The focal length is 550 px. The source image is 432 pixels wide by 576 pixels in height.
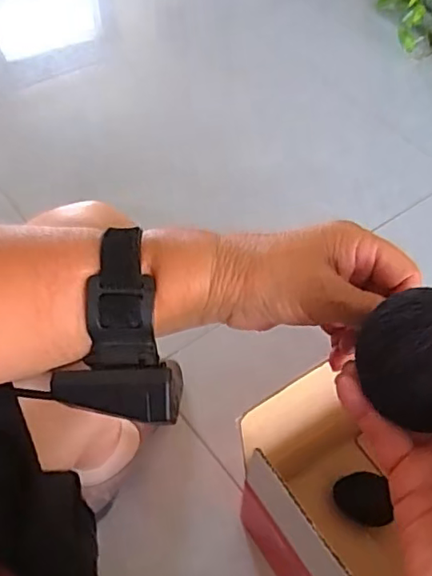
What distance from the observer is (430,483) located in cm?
25.8

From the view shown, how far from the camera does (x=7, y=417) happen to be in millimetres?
346

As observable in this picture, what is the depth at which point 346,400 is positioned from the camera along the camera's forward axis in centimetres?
27.4

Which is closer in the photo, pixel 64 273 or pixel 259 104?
pixel 64 273

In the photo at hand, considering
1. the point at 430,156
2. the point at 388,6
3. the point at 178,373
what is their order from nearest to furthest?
the point at 178,373, the point at 430,156, the point at 388,6

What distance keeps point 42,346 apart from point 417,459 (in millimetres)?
206

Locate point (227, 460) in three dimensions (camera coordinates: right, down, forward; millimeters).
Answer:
(18, 239, 759)

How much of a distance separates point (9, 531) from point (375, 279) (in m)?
0.29

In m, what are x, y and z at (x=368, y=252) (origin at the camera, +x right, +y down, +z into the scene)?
(0.088, -0.020, 0.310)

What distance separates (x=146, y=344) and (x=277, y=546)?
1.284 feet

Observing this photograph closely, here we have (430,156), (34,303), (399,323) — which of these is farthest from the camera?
(430,156)

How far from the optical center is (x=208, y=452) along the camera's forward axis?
768mm

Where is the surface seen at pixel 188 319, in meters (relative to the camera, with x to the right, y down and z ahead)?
(-0.015, 0.019, 0.325)

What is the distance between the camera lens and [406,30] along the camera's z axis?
1476 millimetres

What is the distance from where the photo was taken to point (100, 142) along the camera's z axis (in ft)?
6.75

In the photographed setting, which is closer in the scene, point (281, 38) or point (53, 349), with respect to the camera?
point (53, 349)

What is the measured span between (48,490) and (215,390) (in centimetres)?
43.7

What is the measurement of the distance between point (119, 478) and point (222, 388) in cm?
19.4

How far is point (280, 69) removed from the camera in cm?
195.5

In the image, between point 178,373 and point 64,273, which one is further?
point 178,373

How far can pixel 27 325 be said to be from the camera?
304 mm

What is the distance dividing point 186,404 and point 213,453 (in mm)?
85

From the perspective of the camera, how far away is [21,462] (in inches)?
14.62
